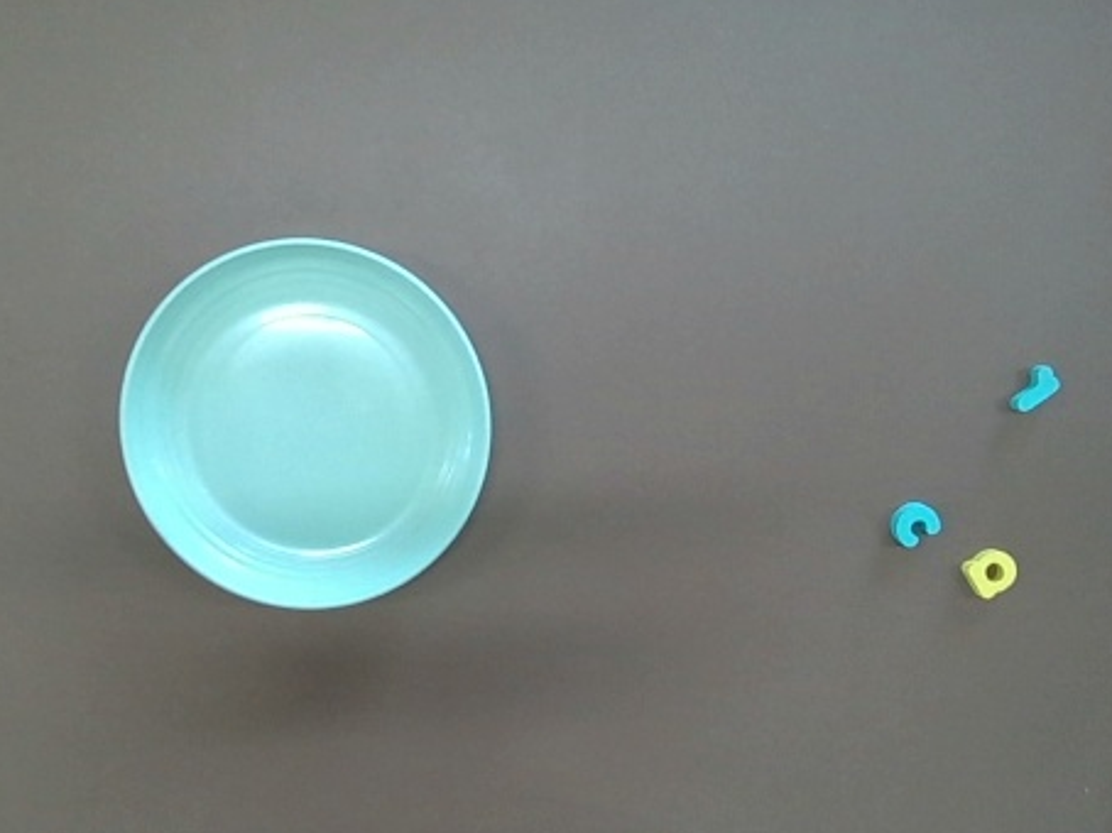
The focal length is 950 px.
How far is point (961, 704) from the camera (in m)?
0.560
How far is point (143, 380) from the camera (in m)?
0.506
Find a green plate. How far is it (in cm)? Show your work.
Location: (307, 398)
Opposite edges: (304, 238), (304, 606)
Size in pixels = 606 - 238 = 368 px
True size ≈ 19.7 cm
Distance from the camera = focal length * true size / size in pixels = 950 * 19.7 / 368 = 50.9 cm
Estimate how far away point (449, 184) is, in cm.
50.7
